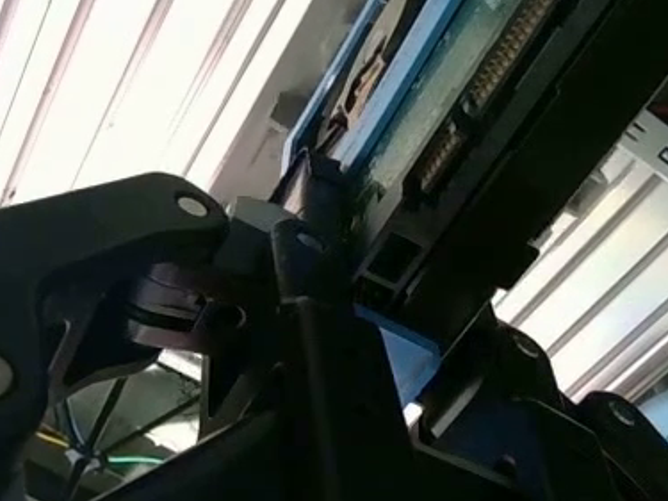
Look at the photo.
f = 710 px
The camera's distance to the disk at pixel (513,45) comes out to 107 mm.
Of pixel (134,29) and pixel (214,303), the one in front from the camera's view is pixel (214,303).
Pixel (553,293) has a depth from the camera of 508 mm.
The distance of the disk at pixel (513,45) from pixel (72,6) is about 390 mm.
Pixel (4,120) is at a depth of 471 mm.
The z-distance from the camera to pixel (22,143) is 479 mm.
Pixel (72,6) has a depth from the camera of 430 mm.
